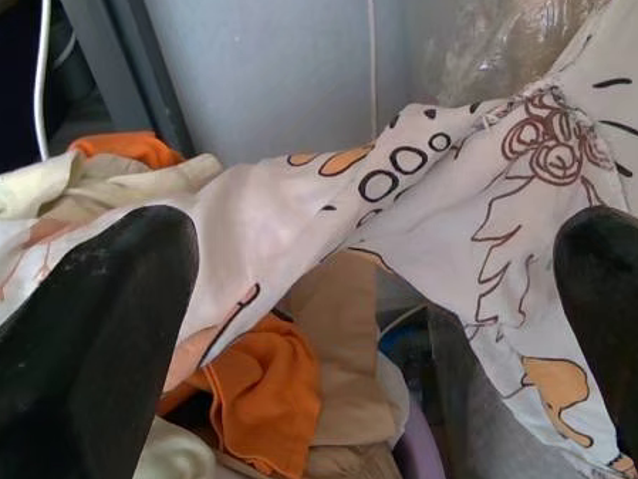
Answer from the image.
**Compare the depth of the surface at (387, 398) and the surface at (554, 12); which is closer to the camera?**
The surface at (554, 12)

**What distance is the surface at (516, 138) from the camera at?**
187 mm

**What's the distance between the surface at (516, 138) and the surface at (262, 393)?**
180 mm

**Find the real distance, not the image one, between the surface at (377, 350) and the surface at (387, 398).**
32 mm

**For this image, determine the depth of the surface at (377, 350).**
356 mm

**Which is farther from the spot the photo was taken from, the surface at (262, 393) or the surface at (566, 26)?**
The surface at (262, 393)

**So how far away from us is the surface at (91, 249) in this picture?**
82 mm

